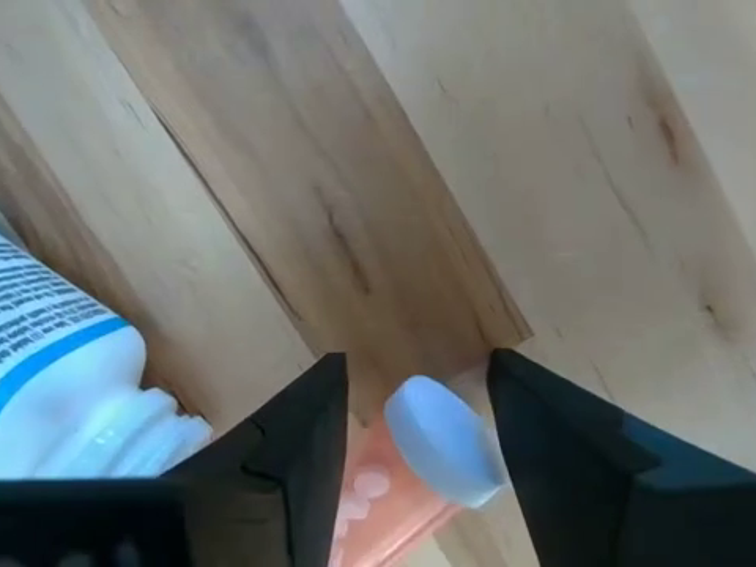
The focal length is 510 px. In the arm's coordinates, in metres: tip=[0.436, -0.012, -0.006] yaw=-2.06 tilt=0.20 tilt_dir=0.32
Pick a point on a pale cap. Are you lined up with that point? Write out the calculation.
Pale cap: pixel (416, 457)
Going straight down, the gripper lands at: (429, 370)
Offset right in the picture ≈ -0.001 m
Offset up in the picture ≈ -0.014 m
Picture right, in the arm's axes = (cos(yaw), sin(yaw)) = (cos(-2.06), sin(-2.06)) = (-0.470, -0.883)
Picture up, in the arm's axes = (-sin(yaw), cos(yaw)) = (0.883, -0.470)
Move = offset right × picture right + offset up × picture up = -0.001 × (-0.470, -0.883) + (-0.014) × (0.883, -0.470) = (-0.012, 0.007) m
New position = tip + move = (0.436, -0.012) + (-0.012, 0.007) = (0.424, -0.005) m
Distance to move = √((-0.012)² + 0.007²) = 0.014 m
Lined up (within 0.02 m)? 0.014 < 0.02, so yes
